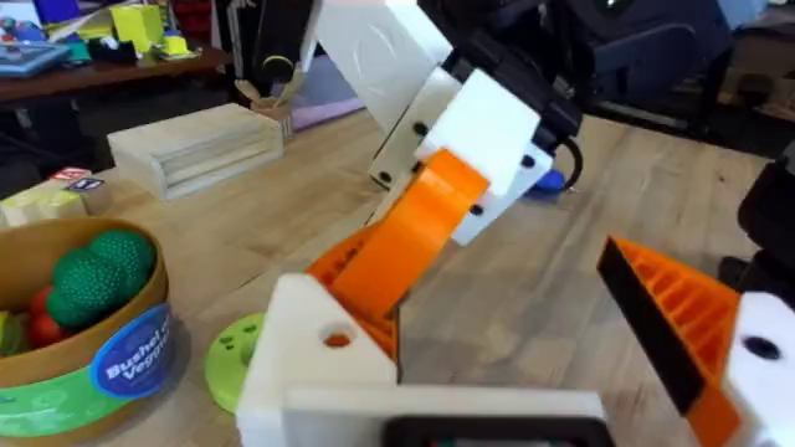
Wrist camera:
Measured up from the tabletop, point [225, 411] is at 0 millimetres.
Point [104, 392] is 50 millimetres above the tabletop.
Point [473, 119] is 236 millimetres above the tabletop.
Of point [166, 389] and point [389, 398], point [166, 389] is lower.
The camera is 294 millimetres above the tabletop.
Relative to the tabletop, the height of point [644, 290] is 220 millimetres.
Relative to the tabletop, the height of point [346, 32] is 242 millimetres.
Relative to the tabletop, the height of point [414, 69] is 234 millimetres.
